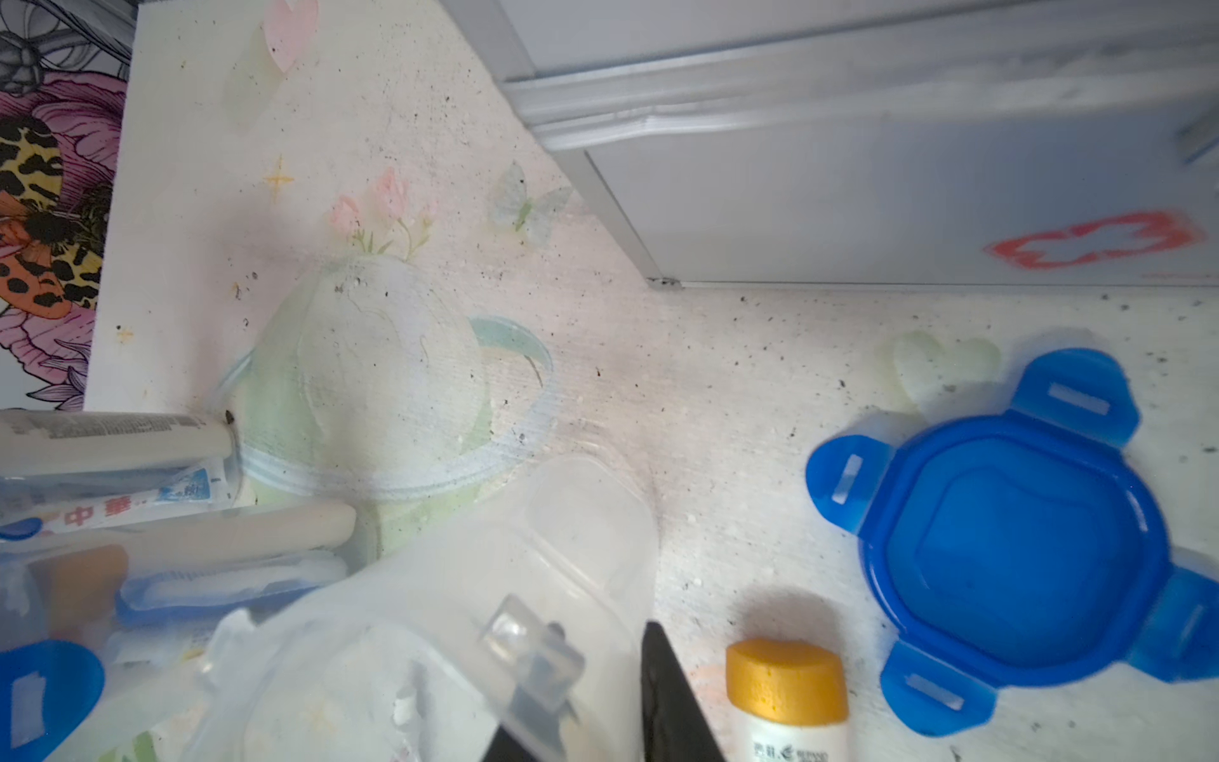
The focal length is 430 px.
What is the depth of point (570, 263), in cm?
21.8
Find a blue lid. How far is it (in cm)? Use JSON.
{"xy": [1005, 519], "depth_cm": 15.0}
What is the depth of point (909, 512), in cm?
15.9
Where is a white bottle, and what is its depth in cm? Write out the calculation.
Location: (785, 675)
Opposite edges: (729, 700), (846, 700)
Apparent size = 846 - 729 = 117 px
Physical size ≈ 4.2 cm
Depth = focal length · physical size / apparent size = 430 · 4.2 / 117 = 15.4 cm
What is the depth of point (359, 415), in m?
0.26
